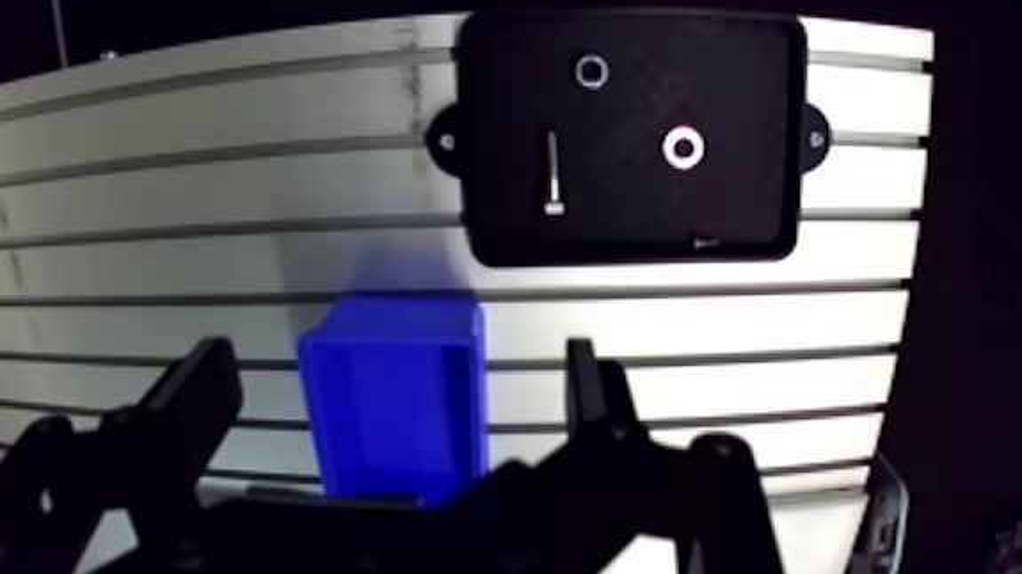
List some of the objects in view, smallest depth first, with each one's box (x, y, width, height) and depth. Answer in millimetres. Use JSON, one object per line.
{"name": "silver metal washer", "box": [572, 53, 38, 38], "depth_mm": 374}
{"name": "silver metal washer", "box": [661, 124, 45, 47], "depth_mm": 383}
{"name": "silver metal bolt", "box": [544, 130, 21, 85], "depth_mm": 387}
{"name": "black tray", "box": [453, 11, 354, 256], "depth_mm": 388}
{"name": "blue plastic bin", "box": [299, 295, 188, 210], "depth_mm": 453}

